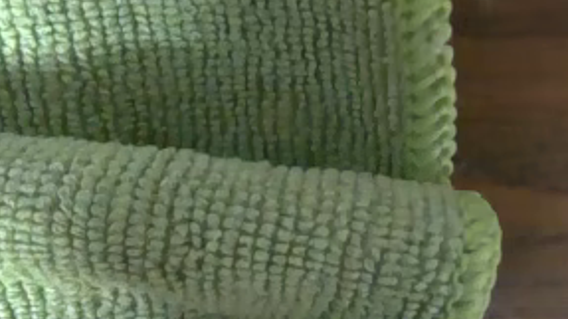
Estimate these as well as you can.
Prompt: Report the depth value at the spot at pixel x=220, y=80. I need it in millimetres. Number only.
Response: 81

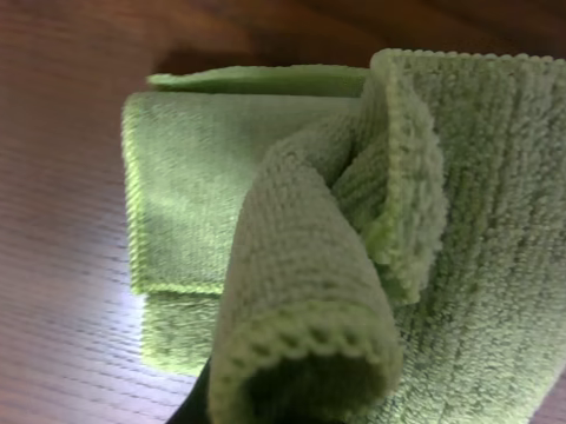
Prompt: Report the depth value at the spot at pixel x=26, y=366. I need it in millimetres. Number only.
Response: 158

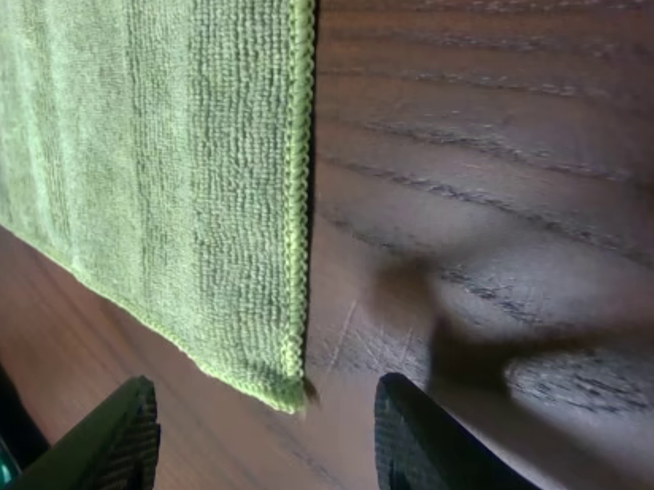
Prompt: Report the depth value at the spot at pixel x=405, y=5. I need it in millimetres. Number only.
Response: 85

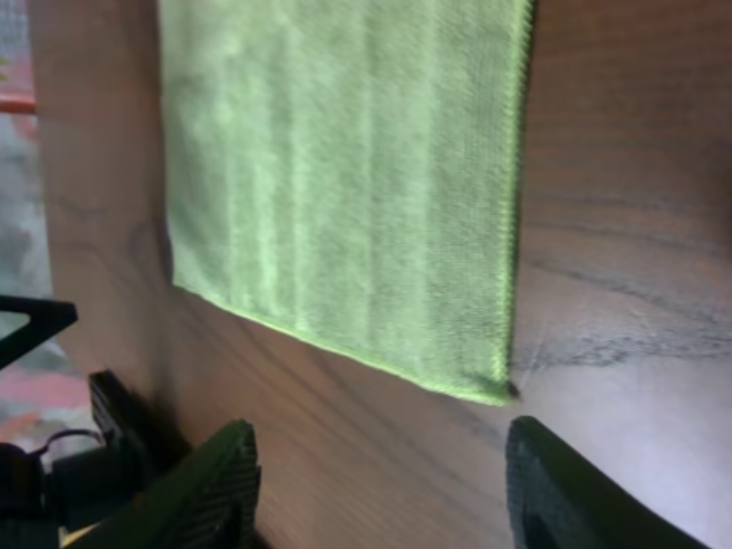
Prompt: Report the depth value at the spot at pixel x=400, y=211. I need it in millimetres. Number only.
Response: 195

